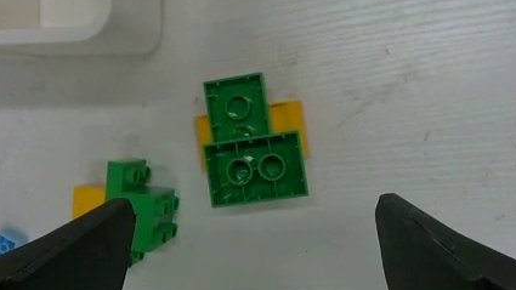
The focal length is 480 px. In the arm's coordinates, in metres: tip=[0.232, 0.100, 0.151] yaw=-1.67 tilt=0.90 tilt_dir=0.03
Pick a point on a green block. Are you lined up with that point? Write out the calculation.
Green block: pixel (253, 170)
Where the gripper would land if lowered straight down: (287, 187)
Error right in the image ≈ -0.017 m
Error up in the image ≈ 0.008 m
Image right, in the arm's axes = (cos(yaw), sin(yaw)) = (cos(-1.67), sin(-1.67)) = (-0.099, -0.995)
Image up, in the arm's axes = (-sin(yaw), cos(yaw)) = (0.995, -0.099)
Move = error right · image right + error up · image up = -0.017 · (-0.099, -0.995) + 0.008 · (0.995, -0.099) = (0.010, 0.016) m
Target = tip + move = (0.232, 0.100) + (0.010, 0.016) = (0.242, 0.116) m
Distance to move = √(0.010² + 0.016²) = 0.019 m
Lined up (within 0.02 m)? 0.019 < 0.02, so yes
